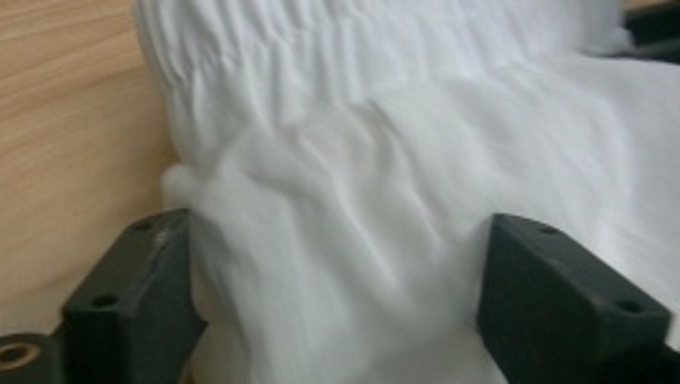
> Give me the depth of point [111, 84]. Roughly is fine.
0.15 m
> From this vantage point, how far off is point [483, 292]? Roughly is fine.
0.10 m
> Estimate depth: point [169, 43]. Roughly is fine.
0.12 m
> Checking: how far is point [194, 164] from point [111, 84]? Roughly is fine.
0.06 m
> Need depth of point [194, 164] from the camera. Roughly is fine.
0.11 m
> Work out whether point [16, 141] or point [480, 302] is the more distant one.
point [16, 141]
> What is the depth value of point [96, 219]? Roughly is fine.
0.12 m
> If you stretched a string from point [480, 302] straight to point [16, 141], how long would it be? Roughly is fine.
0.11 m
